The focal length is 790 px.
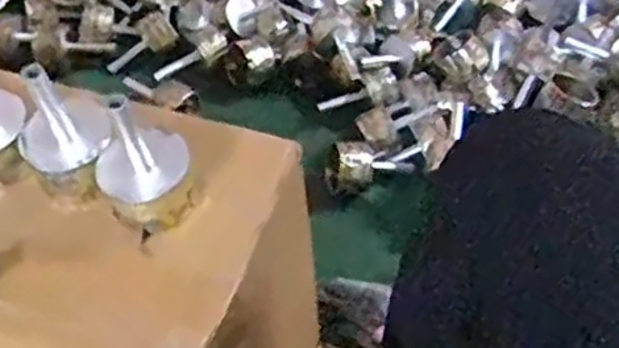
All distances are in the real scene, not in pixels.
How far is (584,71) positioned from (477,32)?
15.8 centimetres

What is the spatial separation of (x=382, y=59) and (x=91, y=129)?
0.564 metres

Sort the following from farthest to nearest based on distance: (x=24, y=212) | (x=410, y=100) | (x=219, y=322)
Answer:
(x=410, y=100)
(x=24, y=212)
(x=219, y=322)

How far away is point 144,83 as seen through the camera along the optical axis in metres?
1.112

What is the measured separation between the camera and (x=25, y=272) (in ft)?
1.808

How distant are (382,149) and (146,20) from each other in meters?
0.402

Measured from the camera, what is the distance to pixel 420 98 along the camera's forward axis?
1.026m

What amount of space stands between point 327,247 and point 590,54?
0.404 m

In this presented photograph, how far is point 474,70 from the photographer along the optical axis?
98.7 cm

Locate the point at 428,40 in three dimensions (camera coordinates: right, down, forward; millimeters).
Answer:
(167, -188, 1084)

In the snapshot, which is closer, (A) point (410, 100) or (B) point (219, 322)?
(B) point (219, 322)

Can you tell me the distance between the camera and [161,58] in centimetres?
111.9

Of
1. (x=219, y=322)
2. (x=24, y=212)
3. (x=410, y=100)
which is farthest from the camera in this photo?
(x=410, y=100)

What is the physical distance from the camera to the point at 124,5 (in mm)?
1193

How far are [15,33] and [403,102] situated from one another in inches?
22.08

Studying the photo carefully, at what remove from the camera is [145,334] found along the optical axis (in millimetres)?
506

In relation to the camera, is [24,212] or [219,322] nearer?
[219,322]

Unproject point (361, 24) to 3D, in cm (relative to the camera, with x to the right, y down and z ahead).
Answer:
(7.5, -21.4, 111.1)

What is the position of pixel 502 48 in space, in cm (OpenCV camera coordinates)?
(25.7, -16.7, 102.2)

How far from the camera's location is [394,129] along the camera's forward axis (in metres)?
0.994

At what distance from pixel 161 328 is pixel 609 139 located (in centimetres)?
59.0

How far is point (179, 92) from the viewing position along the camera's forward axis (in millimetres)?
1047
